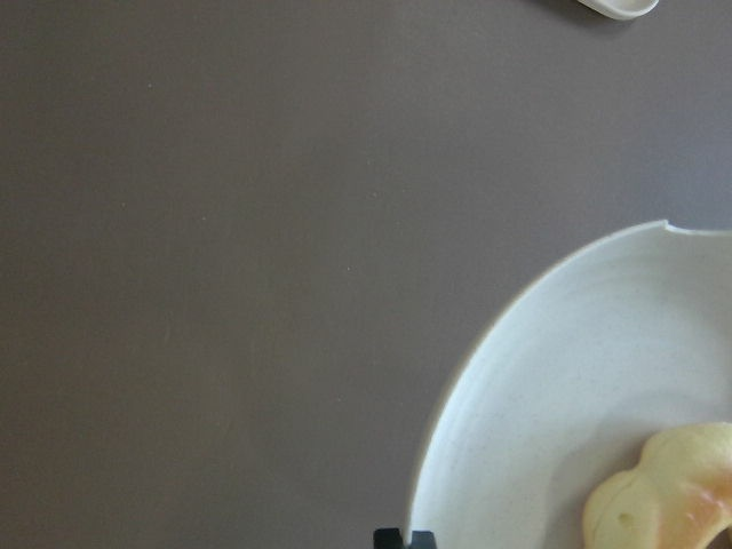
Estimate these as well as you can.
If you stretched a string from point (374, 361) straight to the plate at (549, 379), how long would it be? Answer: roughly 11.8 centimeters
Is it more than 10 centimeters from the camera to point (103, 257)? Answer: yes
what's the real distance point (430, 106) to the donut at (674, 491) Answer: roughly 21.8 centimeters
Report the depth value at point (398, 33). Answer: roughly 29.6 centimeters
